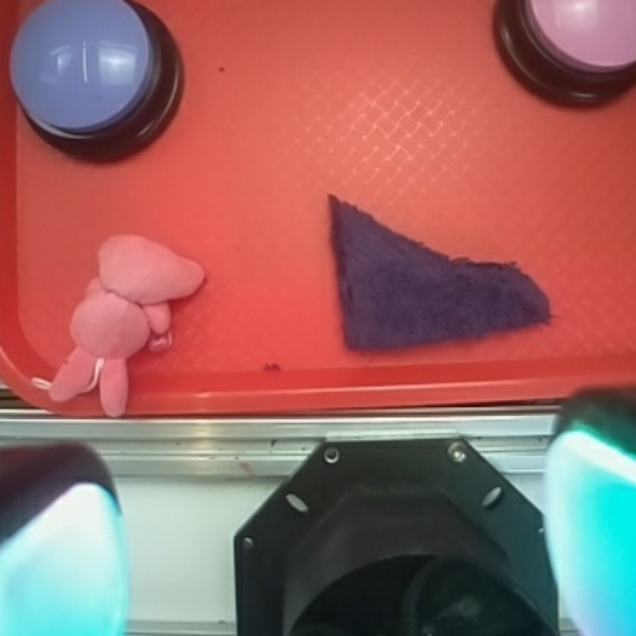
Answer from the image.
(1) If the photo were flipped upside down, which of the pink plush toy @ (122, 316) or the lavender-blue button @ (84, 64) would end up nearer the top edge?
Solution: the pink plush toy
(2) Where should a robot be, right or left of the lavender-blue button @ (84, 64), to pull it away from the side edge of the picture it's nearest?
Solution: right
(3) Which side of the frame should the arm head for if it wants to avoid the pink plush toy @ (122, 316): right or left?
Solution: right
